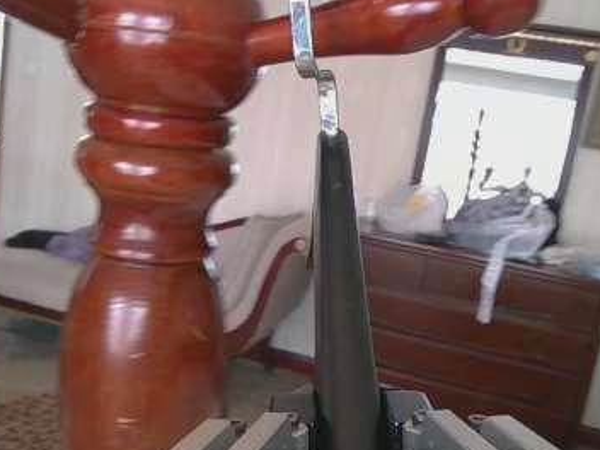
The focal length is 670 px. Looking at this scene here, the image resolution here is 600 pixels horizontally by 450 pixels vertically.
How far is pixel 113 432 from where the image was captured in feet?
1.00

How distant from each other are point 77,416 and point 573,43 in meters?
3.17

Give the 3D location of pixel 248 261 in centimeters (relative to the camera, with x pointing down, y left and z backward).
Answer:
(15.8, 21.9, -285.7)

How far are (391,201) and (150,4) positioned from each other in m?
2.79

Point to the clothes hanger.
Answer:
(340, 297)

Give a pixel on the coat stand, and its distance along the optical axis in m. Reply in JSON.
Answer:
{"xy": [161, 176], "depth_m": 0.291}

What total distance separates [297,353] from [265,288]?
92.1 cm

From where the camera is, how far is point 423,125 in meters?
3.25

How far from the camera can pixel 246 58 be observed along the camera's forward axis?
0.30 meters

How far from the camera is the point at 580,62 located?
304.3 centimetres

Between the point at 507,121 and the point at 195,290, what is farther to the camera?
the point at 507,121

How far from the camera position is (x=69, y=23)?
27.1cm

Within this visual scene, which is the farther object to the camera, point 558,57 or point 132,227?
point 558,57

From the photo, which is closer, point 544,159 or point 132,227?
point 132,227

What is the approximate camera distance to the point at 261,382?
11.018ft

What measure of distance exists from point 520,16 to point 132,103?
0.16 meters

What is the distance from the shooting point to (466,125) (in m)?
3.21

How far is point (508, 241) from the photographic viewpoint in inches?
109.99

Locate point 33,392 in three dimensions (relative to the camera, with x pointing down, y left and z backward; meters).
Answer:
(0.720, 1.141, -2.851)
